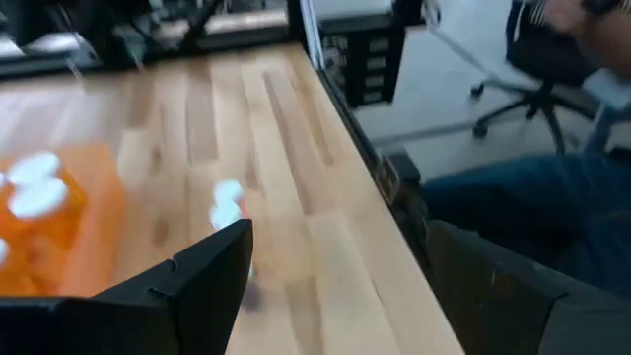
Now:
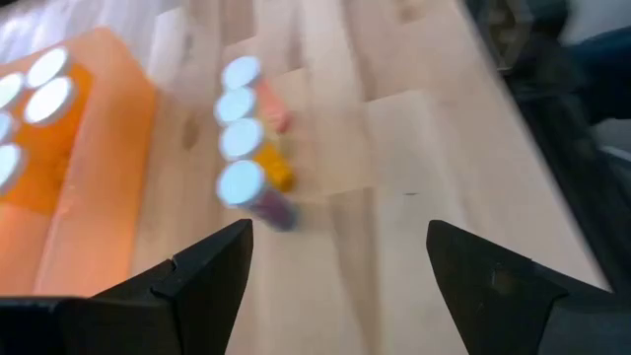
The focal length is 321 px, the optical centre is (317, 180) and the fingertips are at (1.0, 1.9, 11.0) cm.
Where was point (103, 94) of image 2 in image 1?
[91, 196]
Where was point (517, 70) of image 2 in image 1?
[395, 205]
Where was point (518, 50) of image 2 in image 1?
[395, 193]
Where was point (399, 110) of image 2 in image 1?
[329, 224]
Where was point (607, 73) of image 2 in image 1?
[441, 209]
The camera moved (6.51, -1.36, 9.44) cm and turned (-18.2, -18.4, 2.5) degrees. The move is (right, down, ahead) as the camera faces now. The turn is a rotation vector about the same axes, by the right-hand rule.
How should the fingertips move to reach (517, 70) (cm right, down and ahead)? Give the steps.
In image 1: (395, 205)
Lens distortion: small, but the parallax is too slight for a reliable depth
Estimated depth ≈ 20.5 cm
Right of the camera = (x - centre x) · depth / focal length = (517 - 317) · 20.5 / 321 = 12.8 cm
Down from the camera = (y - centre y) · depth / focal length = (70 - 180) · 20.5 / 321 = -7.0 cm
Offset = (right, down, depth) - fingertips = (12.8, -7.0, 20.5) - (1.0, 1.9, 11.0) = (11.8, -8.9, 9.5) cm
Is that point where the fingertips would close? no
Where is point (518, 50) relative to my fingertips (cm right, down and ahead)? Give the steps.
In image 1: (395, 193)
Lens distortion: small, but the parallax is too slight for a reliable depth
Estimated depth ≈ 19.1 cm
Right of the camera ≈ 12.1 cm
Down from the camera ≈ -7.8 cm
Offset = (right, down, depth) - fingertips = (12.1, -7.8, 19.1) - (1.0, 1.9, 11.0) = (11.1, -9.7, 8.1) cm
Is that point where the fingertips would close? no
